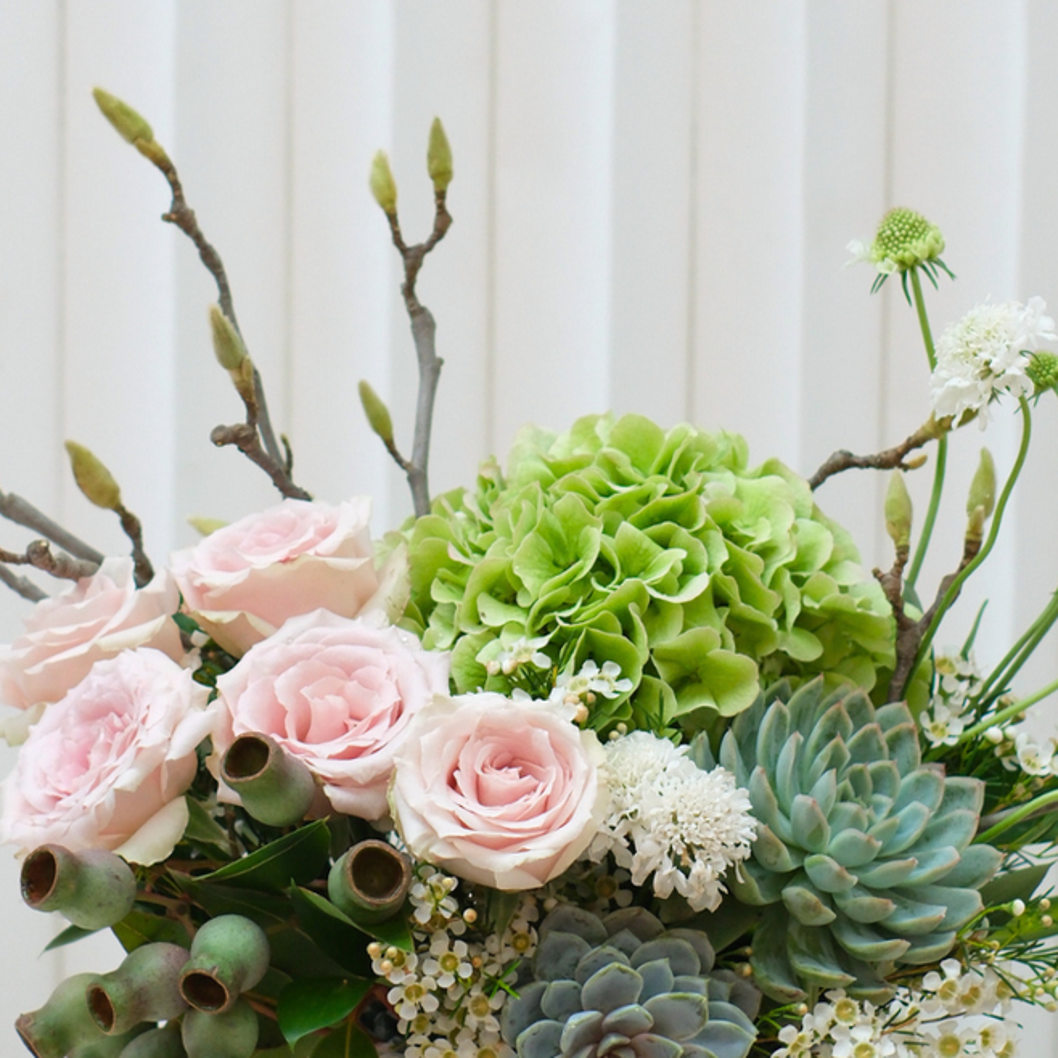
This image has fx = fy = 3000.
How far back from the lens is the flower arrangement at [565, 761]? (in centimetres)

89.8 centimetres

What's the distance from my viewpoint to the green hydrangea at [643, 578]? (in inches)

37.1 inches

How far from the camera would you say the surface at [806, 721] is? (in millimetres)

932 millimetres

